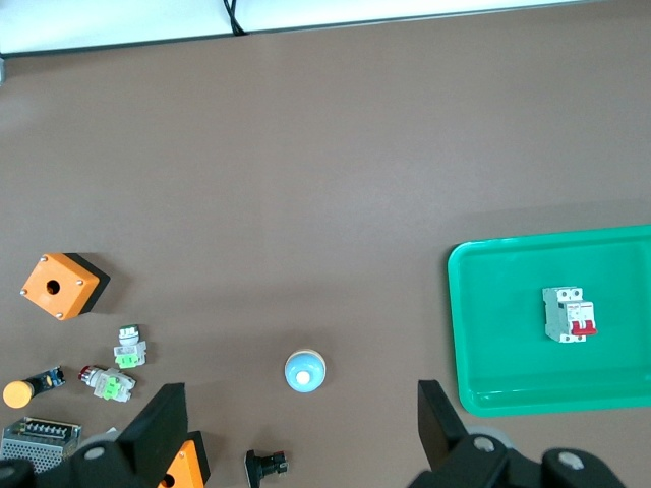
width of the breaker seen at (568, 312): 6 cm
measured distance the breaker seen at (568, 312) to the green tray seen at (514, 371): 13 cm
the breaker seen at (568, 312) distance from viewpoint: 54 cm
the green tray depth: 60 cm
